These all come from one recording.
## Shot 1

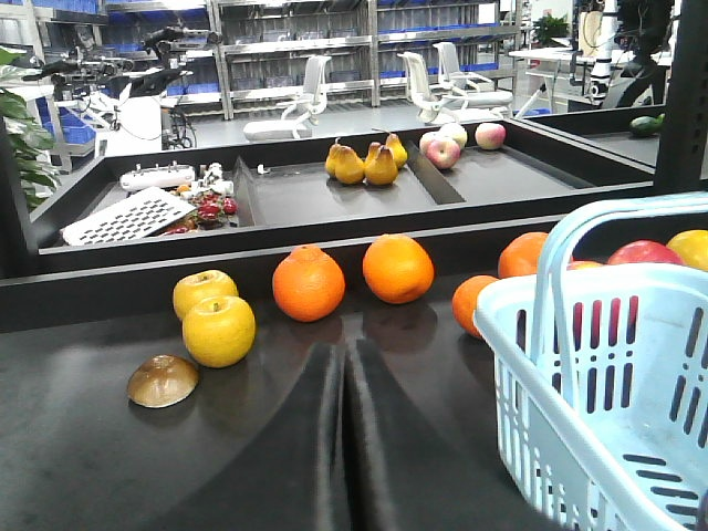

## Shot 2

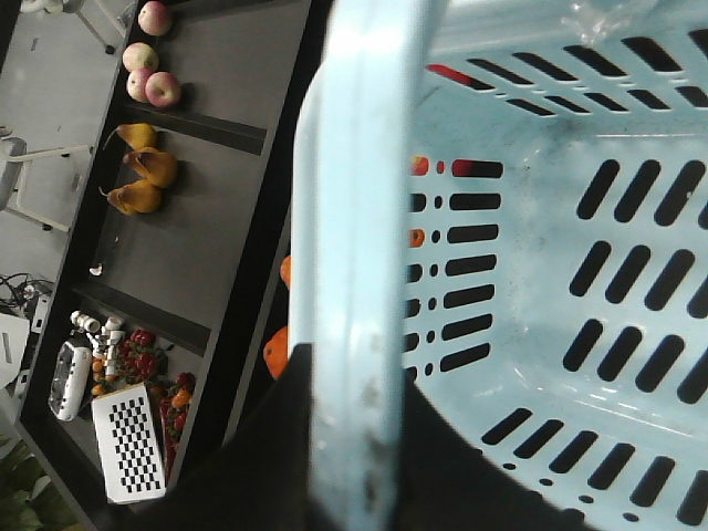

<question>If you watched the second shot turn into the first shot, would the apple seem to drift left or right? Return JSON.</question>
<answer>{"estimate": "right"}</answer>
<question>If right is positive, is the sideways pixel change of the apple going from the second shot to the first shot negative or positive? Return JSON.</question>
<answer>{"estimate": "positive"}</answer>
